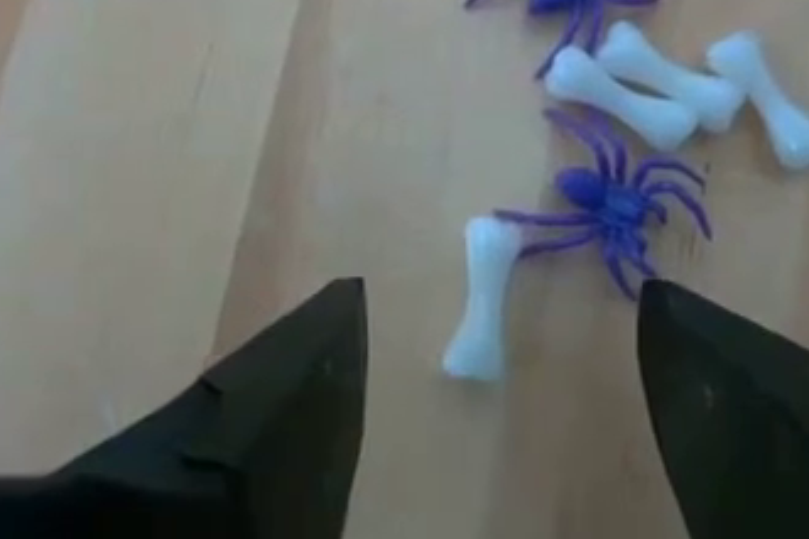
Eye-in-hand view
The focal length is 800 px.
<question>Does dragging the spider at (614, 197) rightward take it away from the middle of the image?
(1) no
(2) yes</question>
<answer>(2) yes</answer>
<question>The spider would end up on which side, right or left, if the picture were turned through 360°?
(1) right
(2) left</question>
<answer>(1) right</answer>
